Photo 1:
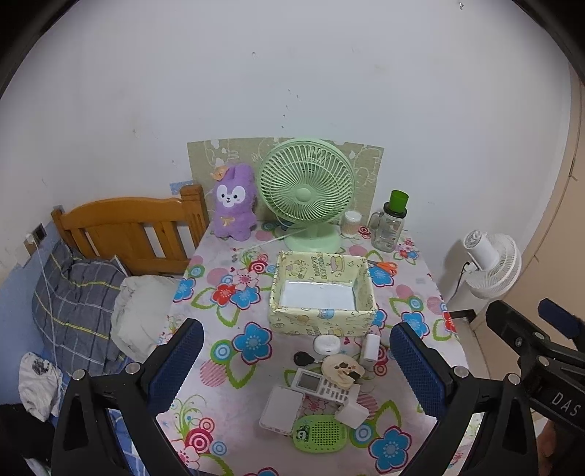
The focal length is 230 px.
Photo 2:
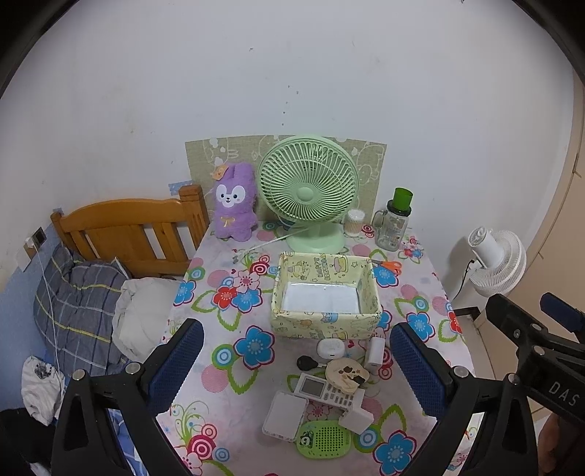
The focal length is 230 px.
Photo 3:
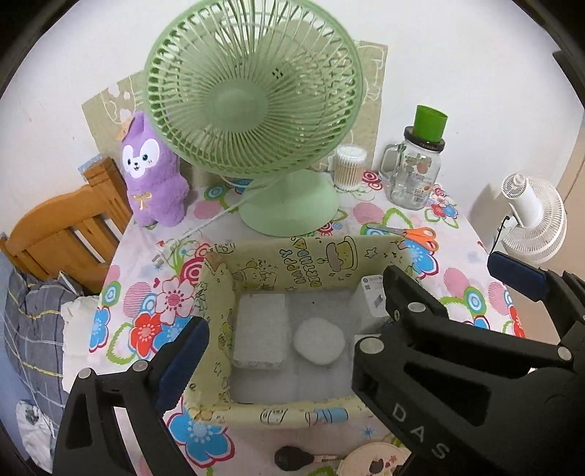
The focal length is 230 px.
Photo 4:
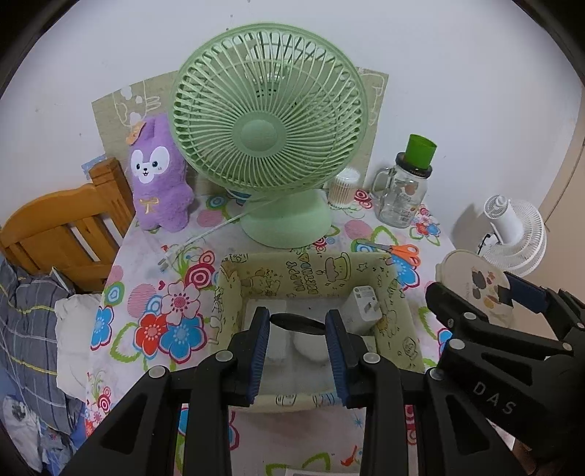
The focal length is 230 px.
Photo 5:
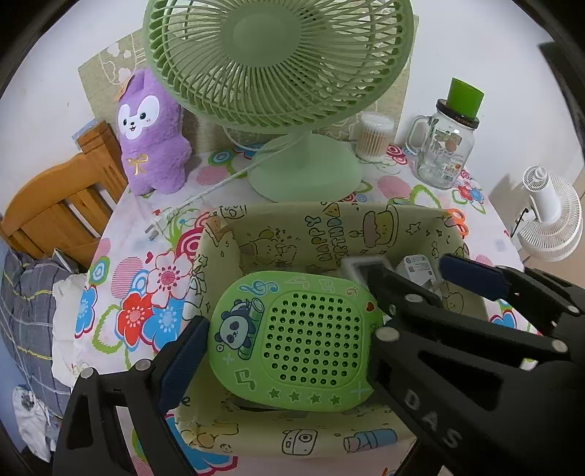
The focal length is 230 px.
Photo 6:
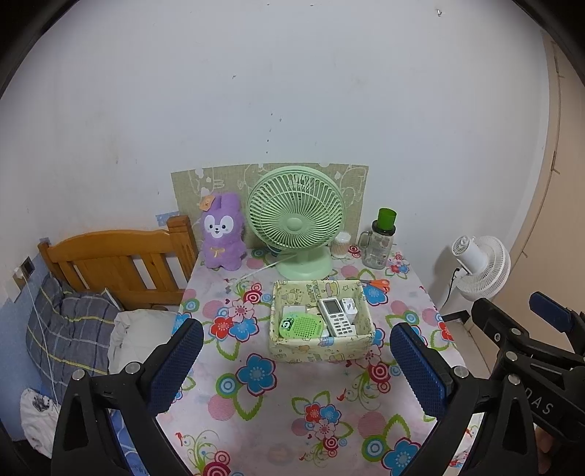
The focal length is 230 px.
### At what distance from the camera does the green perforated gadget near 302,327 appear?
17.9 inches

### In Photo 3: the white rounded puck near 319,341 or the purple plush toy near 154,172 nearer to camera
the white rounded puck

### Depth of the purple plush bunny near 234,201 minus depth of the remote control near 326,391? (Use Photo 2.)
10.2 inches

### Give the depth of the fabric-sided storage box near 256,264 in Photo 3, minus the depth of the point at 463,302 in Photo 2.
-37.5 inches

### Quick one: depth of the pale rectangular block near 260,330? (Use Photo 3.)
8.6 inches

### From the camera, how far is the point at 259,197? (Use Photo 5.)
11.9 inches

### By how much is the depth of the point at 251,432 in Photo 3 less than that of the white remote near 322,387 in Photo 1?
6.6 inches

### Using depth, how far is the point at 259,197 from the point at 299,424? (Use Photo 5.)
10.7 inches

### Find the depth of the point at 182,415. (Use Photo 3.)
7.4 inches

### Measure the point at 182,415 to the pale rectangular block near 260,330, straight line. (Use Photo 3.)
5.9 inches

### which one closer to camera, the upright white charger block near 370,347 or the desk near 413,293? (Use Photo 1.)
the upright white charger block

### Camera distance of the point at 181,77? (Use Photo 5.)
4.9 inches

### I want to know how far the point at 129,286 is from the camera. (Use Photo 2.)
24.2 inches

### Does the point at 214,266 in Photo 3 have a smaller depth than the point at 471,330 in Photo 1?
yes

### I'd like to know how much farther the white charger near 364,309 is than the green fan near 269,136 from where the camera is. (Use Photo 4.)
2.3 inches

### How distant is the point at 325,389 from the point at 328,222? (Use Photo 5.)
4.5 inches

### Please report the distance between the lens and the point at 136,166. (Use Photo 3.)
11.4 inches

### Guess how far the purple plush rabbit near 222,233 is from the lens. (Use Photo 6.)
24.1 inches

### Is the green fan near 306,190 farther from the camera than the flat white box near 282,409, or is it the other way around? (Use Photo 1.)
the green fan

